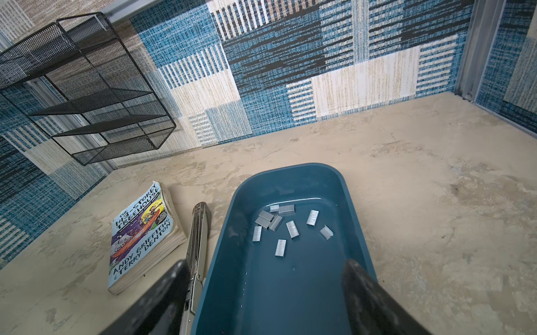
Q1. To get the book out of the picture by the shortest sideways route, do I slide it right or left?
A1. Left

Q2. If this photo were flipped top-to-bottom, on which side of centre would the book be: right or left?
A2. Left

